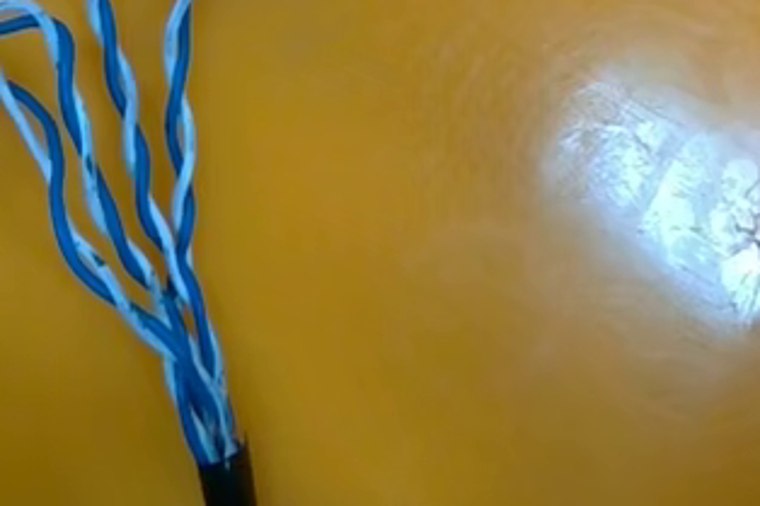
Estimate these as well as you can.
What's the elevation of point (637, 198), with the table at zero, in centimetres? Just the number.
0.0

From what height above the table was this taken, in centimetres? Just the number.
9.7

